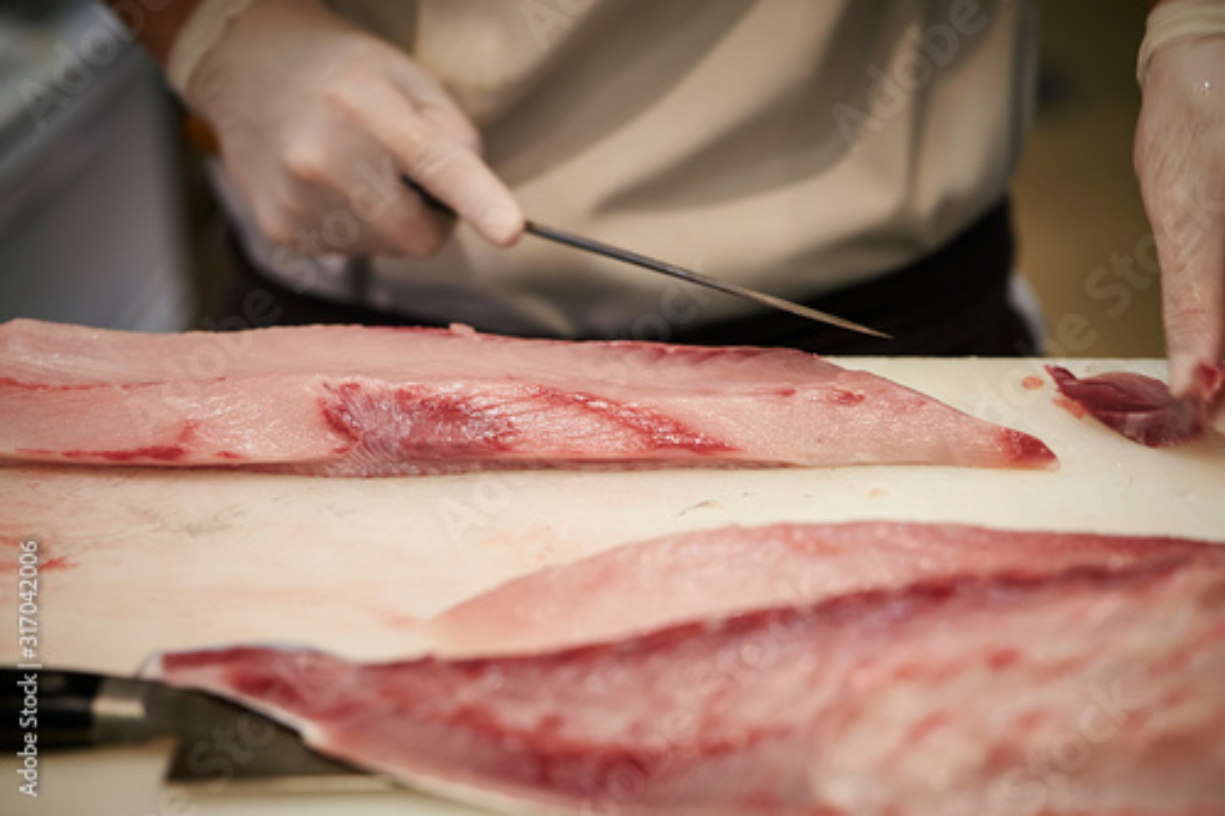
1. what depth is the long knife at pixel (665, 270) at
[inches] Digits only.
32.9
